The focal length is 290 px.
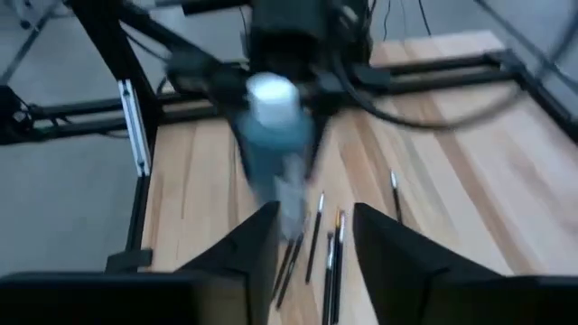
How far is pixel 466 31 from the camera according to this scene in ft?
7.301

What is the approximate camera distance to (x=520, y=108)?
1.821 feet

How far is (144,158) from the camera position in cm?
48.4

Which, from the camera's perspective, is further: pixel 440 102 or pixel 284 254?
pixel 440 102

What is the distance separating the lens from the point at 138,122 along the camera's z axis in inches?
18.81

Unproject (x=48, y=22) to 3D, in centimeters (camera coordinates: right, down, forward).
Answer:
(-195.9, -115.2, 236.6)

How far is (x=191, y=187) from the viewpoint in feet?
1.548

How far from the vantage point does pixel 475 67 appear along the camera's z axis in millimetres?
615

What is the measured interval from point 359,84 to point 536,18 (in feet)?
9.800

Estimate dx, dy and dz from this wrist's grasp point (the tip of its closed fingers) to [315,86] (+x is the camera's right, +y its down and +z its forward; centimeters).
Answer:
(1.0, -8.1, 12.6)

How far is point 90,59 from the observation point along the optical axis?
6.791 feet

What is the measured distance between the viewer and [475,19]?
2.314 metres

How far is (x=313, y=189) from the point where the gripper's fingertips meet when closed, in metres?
0.357

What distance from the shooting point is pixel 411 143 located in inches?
20.17

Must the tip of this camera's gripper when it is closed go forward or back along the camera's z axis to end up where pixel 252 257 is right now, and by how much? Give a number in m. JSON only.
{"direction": "back", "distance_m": 0.043}

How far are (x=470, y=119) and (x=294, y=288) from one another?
1.444 feet

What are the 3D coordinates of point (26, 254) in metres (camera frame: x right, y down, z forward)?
(-1.138, 0.389, 1.260)

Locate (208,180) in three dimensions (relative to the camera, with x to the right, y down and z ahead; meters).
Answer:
(-0.133, 0.026, 0.479)

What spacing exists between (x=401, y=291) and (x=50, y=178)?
1.893m

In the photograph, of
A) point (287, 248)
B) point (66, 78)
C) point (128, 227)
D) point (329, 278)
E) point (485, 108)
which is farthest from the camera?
point (66, 78)

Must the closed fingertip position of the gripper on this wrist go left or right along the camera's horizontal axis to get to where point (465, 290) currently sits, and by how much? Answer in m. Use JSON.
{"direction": "right", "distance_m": 0.018}

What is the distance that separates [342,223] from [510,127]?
37.3 cm

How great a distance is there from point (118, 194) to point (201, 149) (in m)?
1.147

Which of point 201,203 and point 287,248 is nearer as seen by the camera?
point 287,248

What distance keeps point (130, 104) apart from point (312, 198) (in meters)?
0.327

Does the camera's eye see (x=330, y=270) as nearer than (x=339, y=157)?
Yes

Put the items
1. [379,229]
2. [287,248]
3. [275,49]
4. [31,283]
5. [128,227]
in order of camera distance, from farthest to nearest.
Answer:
1. [128,227]
2. [287,248]
3. [275,49]
4. [379,229]
5. [31,283]
